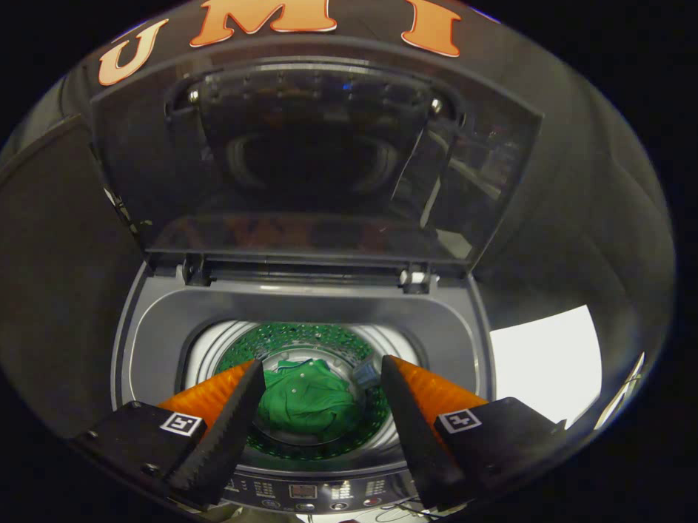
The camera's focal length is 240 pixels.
The estimated depth of pixel (240, 289) from the camera is 217 mm.
The camera's distance to pixel (462, 403) comes out to 84 mm.
The vector from the top-loading washing machine located at (155, 342) to pixel (462, 403) has a length of 277 mm.
Looking through the camera, pixel (398, 317) is about 263 mm away.
Along the camera's viewing axis, pixel (414, 406) is 88 mm out.
The depth of the top-loading washing machine located at (155, 342) is 182 mm.
Checking pixel (167, 266) against pixel (229, 154), the one with less depth is pixel (229, 154).
